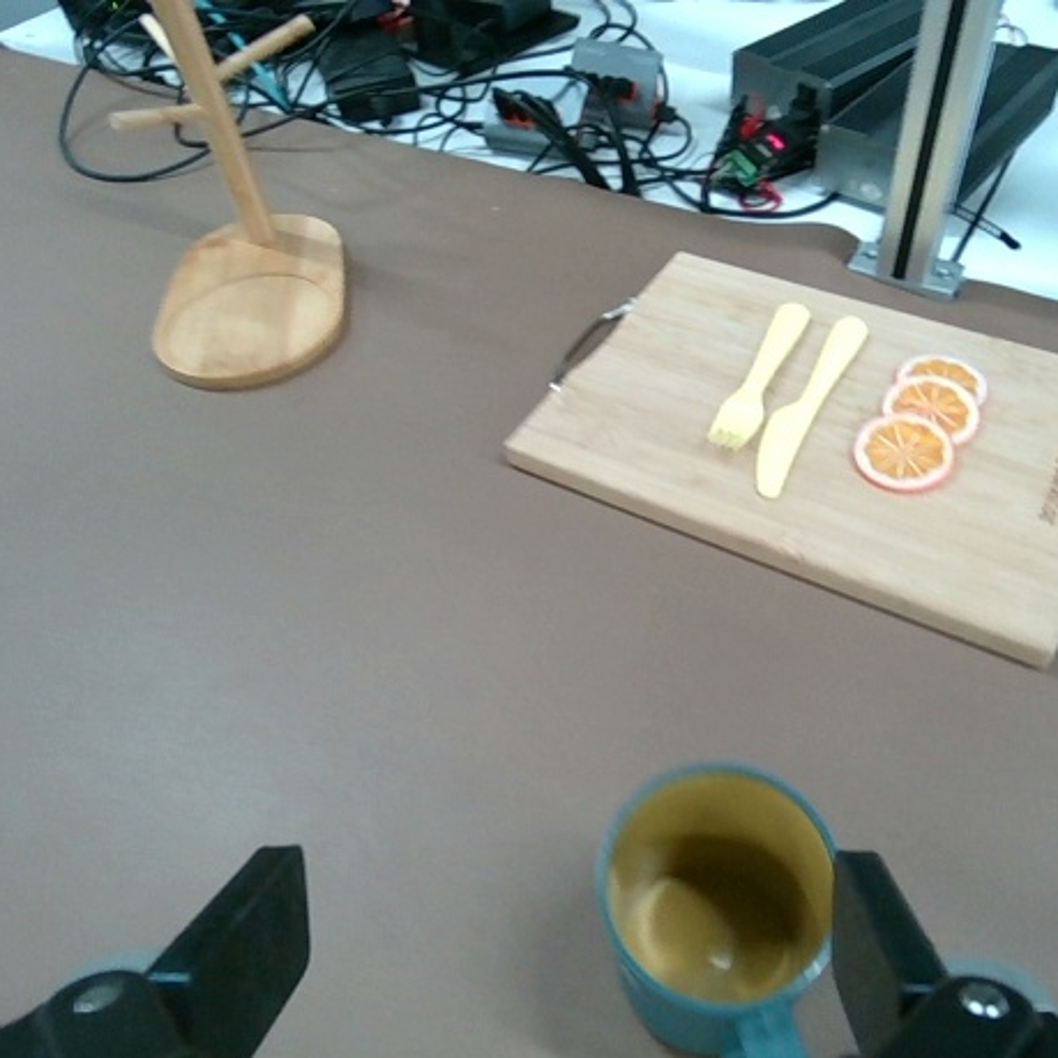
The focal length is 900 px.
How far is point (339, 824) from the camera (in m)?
0.41
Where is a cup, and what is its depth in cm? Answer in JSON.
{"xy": [718, 858], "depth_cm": 36.9}
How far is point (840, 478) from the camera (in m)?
0.52
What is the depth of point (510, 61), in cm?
96.8
